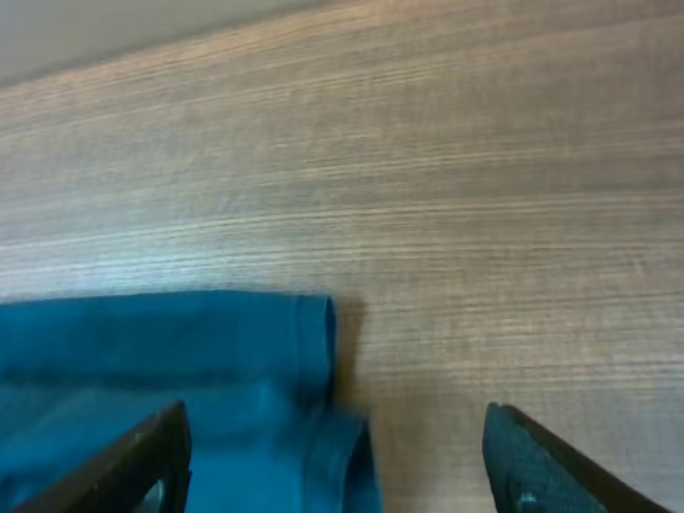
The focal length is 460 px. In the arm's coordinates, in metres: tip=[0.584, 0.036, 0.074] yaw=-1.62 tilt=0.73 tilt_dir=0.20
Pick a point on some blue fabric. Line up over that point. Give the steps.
Blue fabric: pixel (30, 378)
Where the gripper would land: (392, 408)
Error right in the picture ≈ -0.162 m
Error up in the picture ≈ 0.009 m
Picture right, in the arm's axes = (cos(yaw), sin(yaw)) = (cos(-1.62), sin(-1.62)) = (-0.049, -0.999)
Picture up, in the arm's axes = (-sin(yaw), cos(yaw)) = (0.999, -0.049)
Move = error right · picture right + error up · picture up = -0.162 · (-0.049, -0.999) + 0.009 · (0.999, -0.049) = (0.017, 0.161) m
New position = tip + move = (0.584, 0.036) + (0.017, 0.161) = (0.601, 0.197) m
Distance to move = √(0.017² + 0.161²) = 0.162 m
Lined up before the move (within 0.02 m)? 0.162 ≥ 0.02, so no
